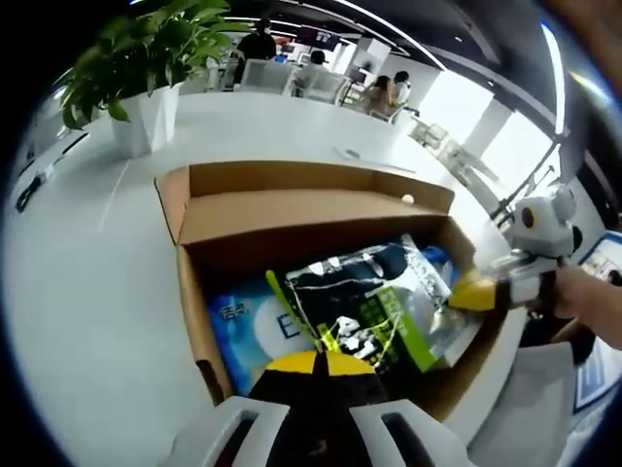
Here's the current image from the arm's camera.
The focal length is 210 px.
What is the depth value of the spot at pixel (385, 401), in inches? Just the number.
2.3

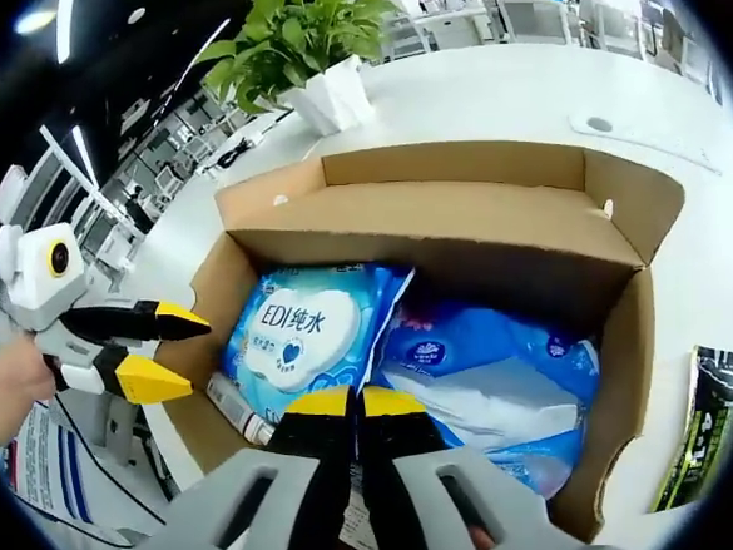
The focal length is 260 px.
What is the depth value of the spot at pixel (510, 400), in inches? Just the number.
3.8

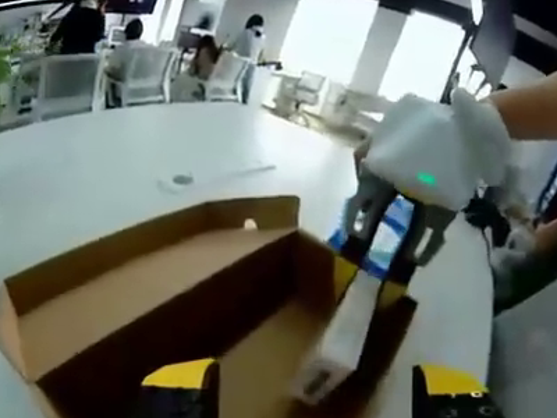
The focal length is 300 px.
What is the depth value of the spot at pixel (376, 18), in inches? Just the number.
161.2

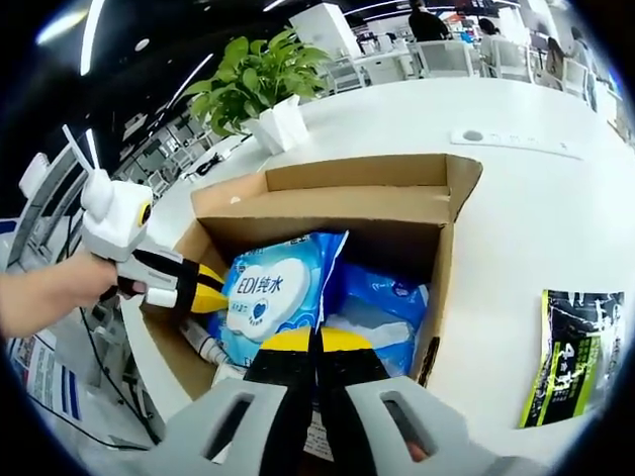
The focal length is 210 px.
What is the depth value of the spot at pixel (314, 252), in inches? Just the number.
6.2

